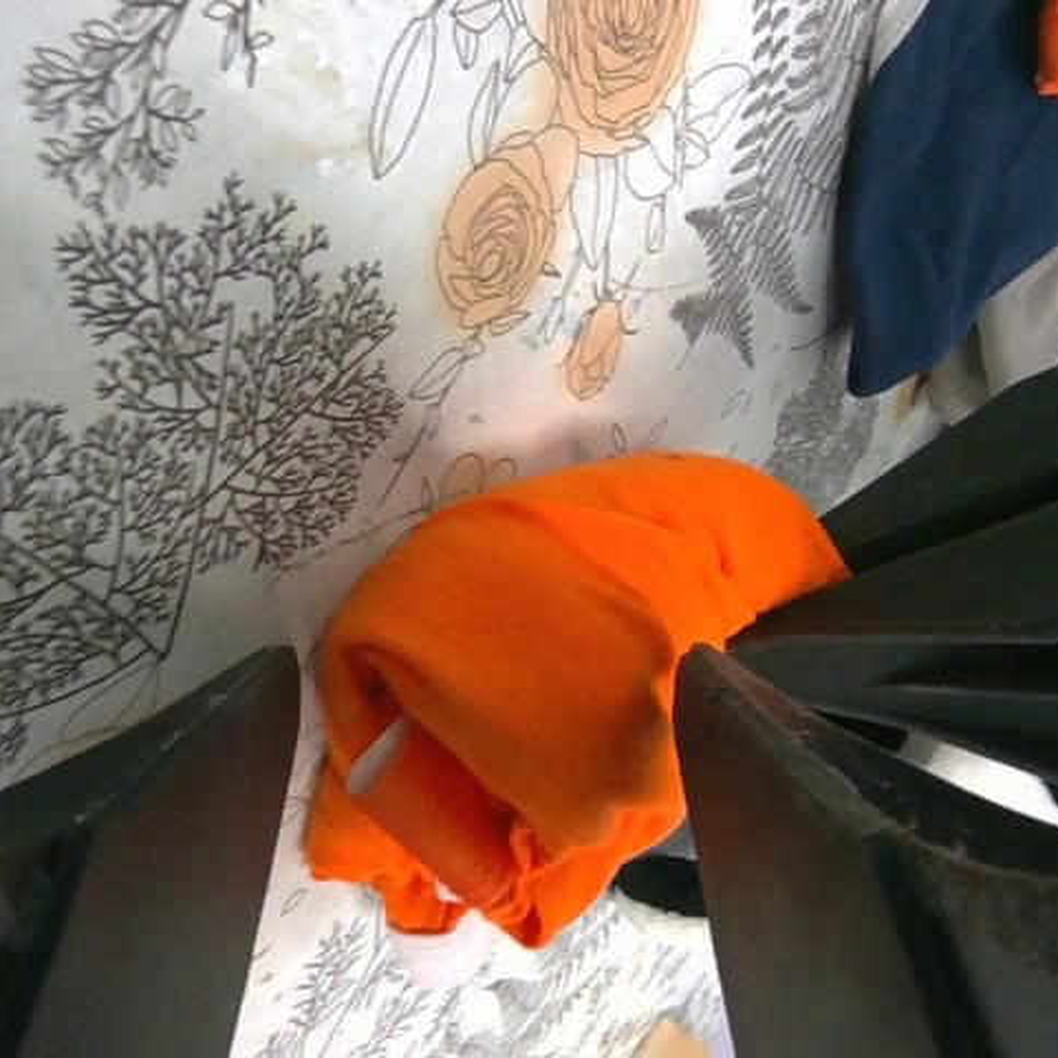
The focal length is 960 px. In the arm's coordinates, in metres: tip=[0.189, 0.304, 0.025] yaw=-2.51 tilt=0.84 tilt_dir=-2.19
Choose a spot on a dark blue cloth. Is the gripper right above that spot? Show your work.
Dark blue cloth: pixel (990, 166)
Going straight down, the gripper lands at: (478, 657)
Offset right in the image ≈ 0.191 m
Offset up in the image ≈ 0.036 m
Image right, in the arm's axes = (cos(yaw), sin(yaw)) = (cos(-2.51), sin(-2.51)) = (-0.807, -0.590)
Image up, in the arm's axes = (-sin(yaw), cos(yaw)) = (0.590, -0.807)
Move = offset right × image right + offset up × image up = 0.191 × (-0.807, -0.590) + 0.036 × (0.590, -0.807) = (-0.133, -0.142) m
Goal = tip + move = (0.189, 0.304) + (-0.133, -0.142) = (0.056, 0.162) m
Length of the move = √((-0.133)² + (-0.142)²) = 0.195 m
Lined up (within 0.02 m)? 0.195 ≥ 0.02, so no
